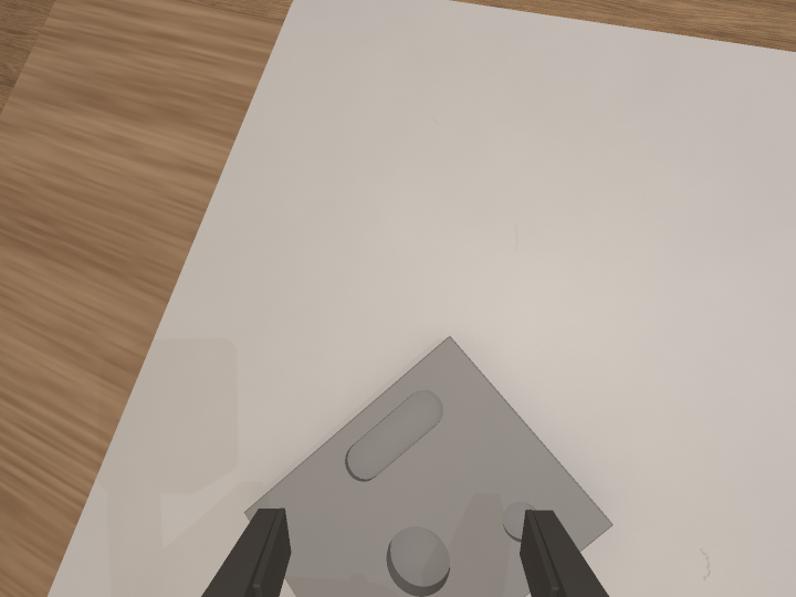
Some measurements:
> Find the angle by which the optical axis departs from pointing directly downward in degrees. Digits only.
14
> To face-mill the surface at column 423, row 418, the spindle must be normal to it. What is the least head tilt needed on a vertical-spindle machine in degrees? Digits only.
0
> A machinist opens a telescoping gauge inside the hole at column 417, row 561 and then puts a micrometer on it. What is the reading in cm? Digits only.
2
